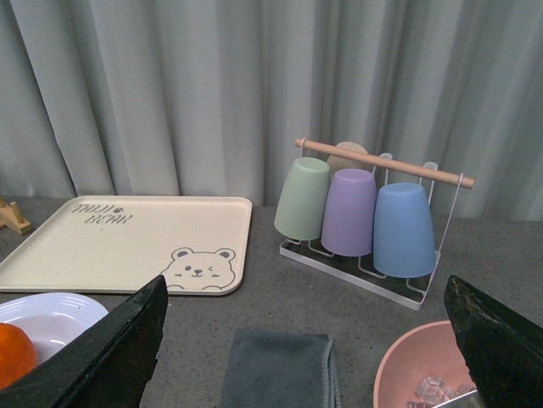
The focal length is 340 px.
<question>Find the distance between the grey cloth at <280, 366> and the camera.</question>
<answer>around 37.6 cm</answer>
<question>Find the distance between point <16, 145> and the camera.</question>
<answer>around 66.2 cm</answer>
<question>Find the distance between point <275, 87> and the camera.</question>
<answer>around 61.2 cm</answer>
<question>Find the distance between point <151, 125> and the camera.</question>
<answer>around 62.6 cm</answer>
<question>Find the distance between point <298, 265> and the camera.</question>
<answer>around 53.5 cm</answer>
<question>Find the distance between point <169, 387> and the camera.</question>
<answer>around 36.5 cm</answer>
